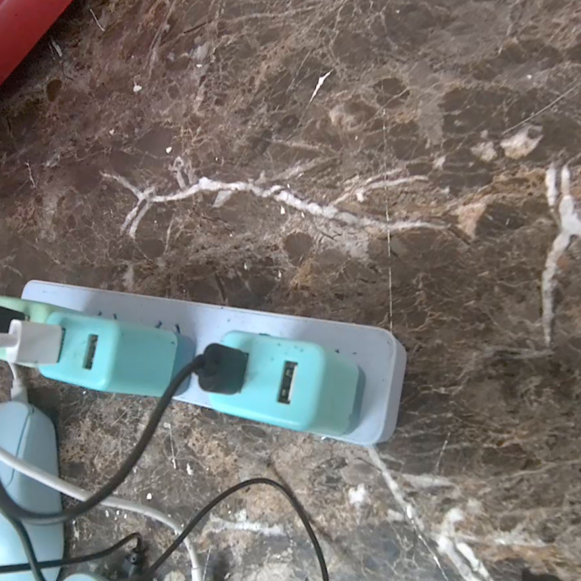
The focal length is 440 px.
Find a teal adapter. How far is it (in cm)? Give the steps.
Position in the image: (113, 359)
Opposite edges: (101, 390), (115, 320)
Size in pixels = √((115 − 101)² + (390 − 320)²) = 71 px
Actual size ≈ 2.5 cm
Distance from the camera = focal length × actual size ÷ size in pixels = 440 × 2.5 ÷ 71 = 15.5 cm
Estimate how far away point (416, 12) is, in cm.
22.3
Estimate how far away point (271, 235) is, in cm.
23.7
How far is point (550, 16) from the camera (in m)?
0.198
